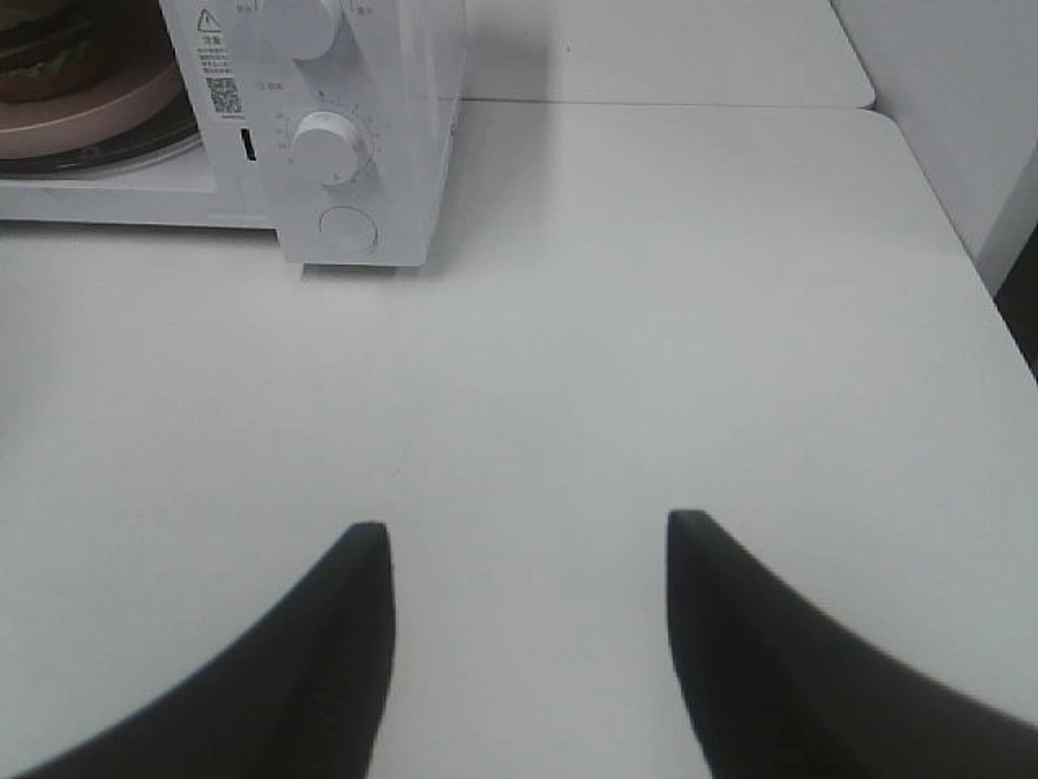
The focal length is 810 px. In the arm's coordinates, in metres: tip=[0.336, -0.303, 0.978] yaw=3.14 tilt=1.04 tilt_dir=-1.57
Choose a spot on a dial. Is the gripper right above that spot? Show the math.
Dial: pixel (330, 150)
Where the gripper would land: below the picture
Gap right in the picture ≈ -0.096 m
Gap up in the picture ≈ 0.314 m
Picture right, in the arm's axes = (cos(yaw), sin(yaw)) = (cos(3.14), sin(3.14)) = (-1.000, 0.002)
Picture up, in the arm's axes = (-sin(yaw), cos(yaw)) = (-0.002, -1.000)
Move = gap right × picture right + gap up × picture up = -0.096 × (-1.000, 0.002) + 0.314 × (-0.002, -1.000) = (0.095, -0.314) m
New position = tip + move = (0.336, -0.303) + (0.095, -0.314) = (0.431, -0.617) m
Length of the move = √(0.095² + (-0.314)²) = 0.328 m
Lined up (within 0.02 m)? 0.328 ≥ 0.02, so no
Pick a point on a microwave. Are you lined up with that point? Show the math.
Microwave: pixel (297, 117)
Where the gripper would land: below the picture
Gap right in the picture ≈ -0.116 m
Gap up in the picture ≈ 0.331 m
Picture right, in the arm's axes = (cos(yaw), sin(yaw)) = (cos(3.14), sin(3.14)) = (-1.000, 0.002)
Picture up, in the arm's axes = (-sin(yaw), cos(yaw)) = (-0.002, -1.000)
Move = gap right × picture right + gap up × picture up = -0.116 × (-1.000, 0.002) + 0.331 × (-0.002, -1.000) = (0.115, -0.331) m
New position = tip + move = (0.336, -0.303) + (0.115, -0.331) = (0.451, -0.634) m
Length of the move = √(0.115² + (-0.331)²) = 0.350 m
Lined up (within 0.02 m)? 0.350 ≥ 0.02, so no
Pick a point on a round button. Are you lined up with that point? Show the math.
Round button: pixel (347, 228)
Where the gripper would land: below the picture
Gap right in the picture ≈ -0.099 m
Gap up in the picture ≈ 0.325 m
Picture right, in the arm's axes = (cos(yaw), sin(yaw)) = (cos(3.14), sin(3.14)) = (-1.000, 0.002)
Picture up, in the arm's axes = (-sin(yaw), cos(yaw)) = (-0.002, -1.000)
Move = gap right × picture right + gap up × picture up = -0.099 × (-1.000, 0.002) + 0.325 × (-0.002, -1.000) = (0.098, -0.325) m
New position = tip + move = (0.336, -0.303) + (0.098, -0.325) = (0.434, -0.628) m
Length of the move = √(0.098² + (-0.325)²) = 0.339 m
Lined up (within 0.02 m)? 0.339 ≥ 0.02, so no
